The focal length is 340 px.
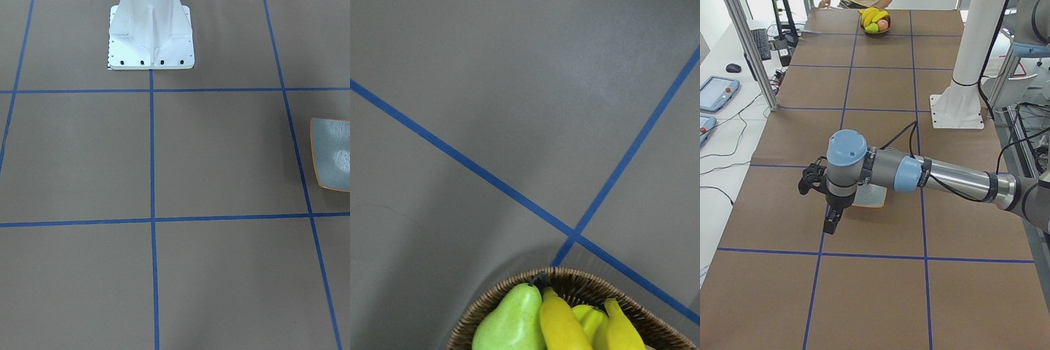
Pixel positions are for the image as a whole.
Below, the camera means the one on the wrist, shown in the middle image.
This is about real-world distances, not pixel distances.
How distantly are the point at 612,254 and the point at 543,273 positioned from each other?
0.097 metres

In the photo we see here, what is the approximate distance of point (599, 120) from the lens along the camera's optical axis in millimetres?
405

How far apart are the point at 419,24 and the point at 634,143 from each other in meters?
0.295

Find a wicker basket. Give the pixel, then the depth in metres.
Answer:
[567, 275], 0.356 metres

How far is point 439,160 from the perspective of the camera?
0.400 meters

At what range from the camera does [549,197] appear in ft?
1.311

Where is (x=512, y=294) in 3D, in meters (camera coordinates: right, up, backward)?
(-0.012, -0.119, -0.337)

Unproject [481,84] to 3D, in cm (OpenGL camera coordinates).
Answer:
(-5.2, 10.8, -40.5)

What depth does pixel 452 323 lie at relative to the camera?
0.391m

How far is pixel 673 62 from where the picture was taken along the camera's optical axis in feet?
1.346

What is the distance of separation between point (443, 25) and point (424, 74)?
0.065 meters

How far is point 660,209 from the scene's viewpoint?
401 mm

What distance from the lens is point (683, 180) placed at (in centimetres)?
40.3

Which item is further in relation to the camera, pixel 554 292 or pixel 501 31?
pixel 501 31

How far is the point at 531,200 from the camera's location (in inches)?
15.72

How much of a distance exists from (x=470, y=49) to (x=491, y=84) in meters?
0.049

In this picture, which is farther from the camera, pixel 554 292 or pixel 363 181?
pixel 363 181

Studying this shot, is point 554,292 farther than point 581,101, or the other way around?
point 581,101
